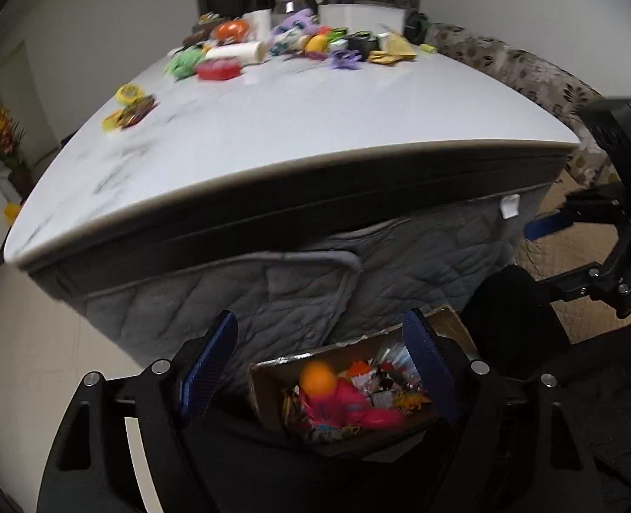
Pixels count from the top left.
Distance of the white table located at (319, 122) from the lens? Around 182 mm.
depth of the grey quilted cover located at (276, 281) Roughly 259 mm from the viewpoint.
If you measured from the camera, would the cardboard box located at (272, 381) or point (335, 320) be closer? The nearer one is point (335, 320).
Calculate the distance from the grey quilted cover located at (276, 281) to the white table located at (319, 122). approx 153 mm
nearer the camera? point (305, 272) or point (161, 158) Point (161, 158) is nearer.
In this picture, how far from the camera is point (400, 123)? Close to 183 mm.
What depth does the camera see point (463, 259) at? 371 mm, roughly.
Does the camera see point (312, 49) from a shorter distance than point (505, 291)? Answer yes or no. Yes
